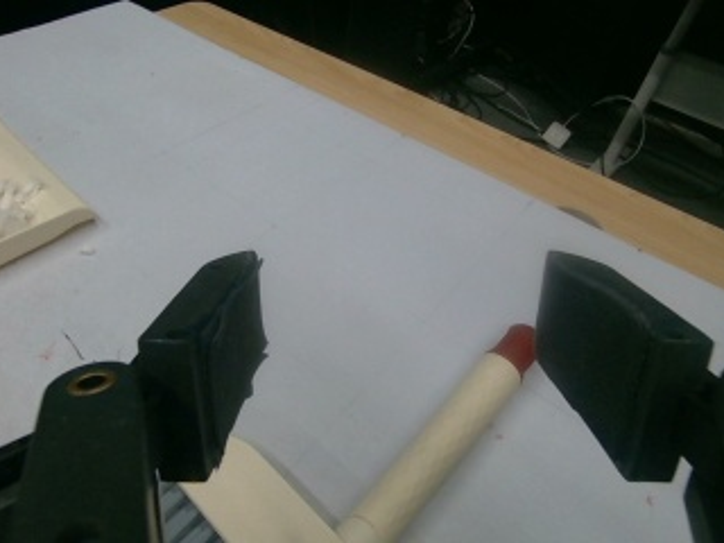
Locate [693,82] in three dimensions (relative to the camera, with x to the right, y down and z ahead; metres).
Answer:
(0.906, -0.517, 1.333)

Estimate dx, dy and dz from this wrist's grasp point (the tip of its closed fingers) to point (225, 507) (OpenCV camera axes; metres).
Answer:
(-0.061, 0.085, 0.077)

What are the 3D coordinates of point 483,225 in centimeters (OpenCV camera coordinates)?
(8.5, -3.3, 34.5)

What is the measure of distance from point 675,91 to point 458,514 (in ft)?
5.087

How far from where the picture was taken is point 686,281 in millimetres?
323

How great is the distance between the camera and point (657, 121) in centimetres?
151.1

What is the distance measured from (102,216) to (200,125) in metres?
0.121

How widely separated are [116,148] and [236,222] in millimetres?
129

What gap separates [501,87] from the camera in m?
1.888

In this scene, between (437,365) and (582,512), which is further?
(437,365)

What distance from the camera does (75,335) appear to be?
0.262 m

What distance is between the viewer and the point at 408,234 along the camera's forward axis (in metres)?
0.334

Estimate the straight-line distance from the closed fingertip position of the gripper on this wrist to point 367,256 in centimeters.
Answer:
20.5

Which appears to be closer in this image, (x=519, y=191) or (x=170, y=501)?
(x=170, y=501)

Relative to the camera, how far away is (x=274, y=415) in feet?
0.788

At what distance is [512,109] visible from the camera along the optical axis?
1782 millimetres

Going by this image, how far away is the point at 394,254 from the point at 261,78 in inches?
9.94

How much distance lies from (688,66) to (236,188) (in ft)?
4.785

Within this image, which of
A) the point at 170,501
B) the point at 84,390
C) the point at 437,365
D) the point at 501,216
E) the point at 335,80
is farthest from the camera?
the point at 335,80

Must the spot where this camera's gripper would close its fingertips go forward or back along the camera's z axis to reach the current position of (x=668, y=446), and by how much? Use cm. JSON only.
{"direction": "back", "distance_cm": 3.9}

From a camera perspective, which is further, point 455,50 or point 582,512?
point 455,50

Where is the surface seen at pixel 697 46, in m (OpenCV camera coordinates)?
(0.882, -0.592, 1.281)

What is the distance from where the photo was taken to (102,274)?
29.0 centimetres

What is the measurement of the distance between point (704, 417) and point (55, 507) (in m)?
0.080

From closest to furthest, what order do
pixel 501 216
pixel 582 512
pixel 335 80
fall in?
pixel 582 512
pixel 501 216
pixel 335 80

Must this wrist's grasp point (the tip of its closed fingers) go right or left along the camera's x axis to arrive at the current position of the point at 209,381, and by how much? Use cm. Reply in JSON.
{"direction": "left", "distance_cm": 3.1}

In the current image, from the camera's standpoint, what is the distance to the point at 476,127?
465 mm
